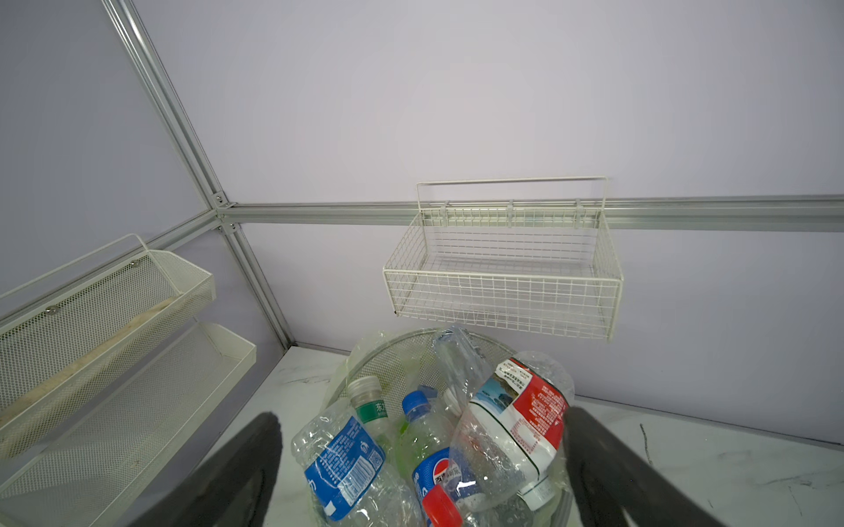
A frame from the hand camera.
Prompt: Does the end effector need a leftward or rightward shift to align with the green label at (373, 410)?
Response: left

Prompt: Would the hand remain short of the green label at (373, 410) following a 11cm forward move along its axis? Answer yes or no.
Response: yes

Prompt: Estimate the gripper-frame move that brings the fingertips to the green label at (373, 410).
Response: left: 5.2cm / down: 21.6cm / forward: 17.1cm

